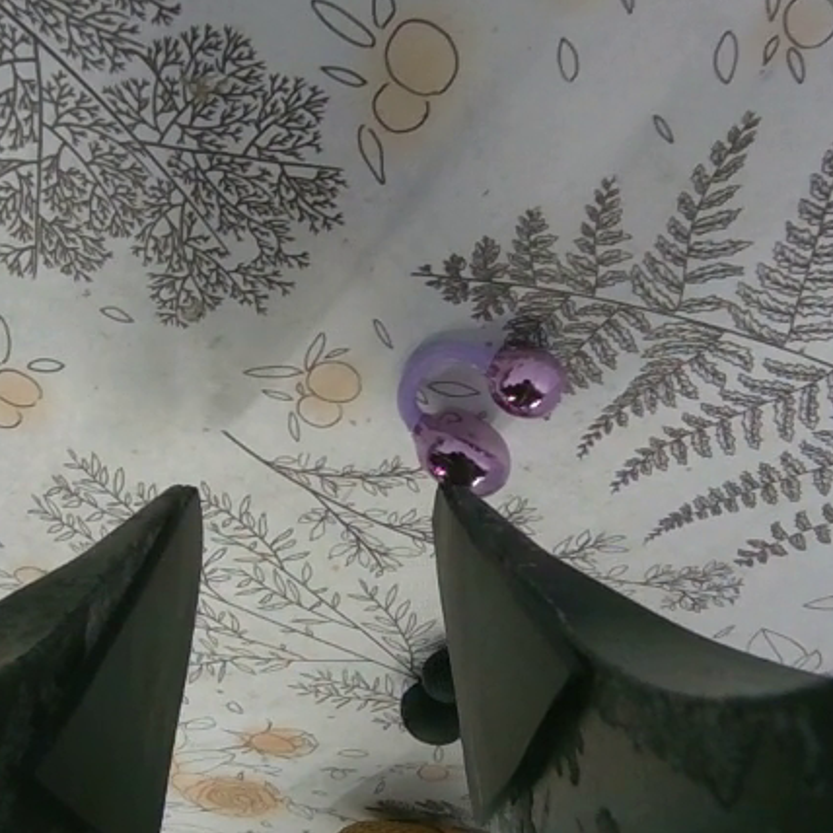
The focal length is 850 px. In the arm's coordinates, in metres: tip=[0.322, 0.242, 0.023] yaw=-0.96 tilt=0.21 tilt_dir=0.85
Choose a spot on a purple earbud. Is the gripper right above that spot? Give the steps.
Purple earbud: at (466, 458)
Going straight down, the gripper lands at: (322, 431)
Gap right in the picture ≈ 0.028 m
Gap up in the picture ≈ 0.001 m
Picture right, in the arm's axes = (cos(yaw), sin(yaw)) = (cos(-0.96), sin(-0.96)) = (0.574, -0.819)
Picture up, in the arm's axes = (-sin(yaw), cos(yaw)) = (0.819, 0.574)
Move = gap right × picture right + gap up × picture up = 0.028 × (0.574, -0.819) + 0.001 × (0.819, 0.574) = (0.017, -0.022) m
Target = tip + move = (0.322, 0.242) + (0.017, -0.022) = (0.339, 0.220) m
Distance to move = √(0.017² + (-0.022)²) = 0.028 m
Lined up (within 0.02 m)? 0.028 ≥ 0.02, so no
